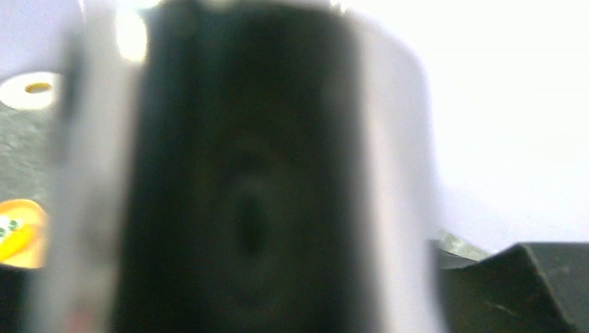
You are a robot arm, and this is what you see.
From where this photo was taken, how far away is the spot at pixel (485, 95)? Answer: Somewhere near 0.389 meters.
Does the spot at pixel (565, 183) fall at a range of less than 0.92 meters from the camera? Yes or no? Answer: Yes
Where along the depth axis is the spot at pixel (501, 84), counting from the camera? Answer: About 0.373 meters from the camera.
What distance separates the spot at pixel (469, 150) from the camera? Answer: I'd say 0.438 meters.
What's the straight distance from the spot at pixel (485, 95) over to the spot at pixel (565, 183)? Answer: 0.163 meters or so.
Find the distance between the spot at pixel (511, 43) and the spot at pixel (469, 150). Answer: Around 0.151 meters, point to point.
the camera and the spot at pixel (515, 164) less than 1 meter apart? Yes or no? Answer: Yes
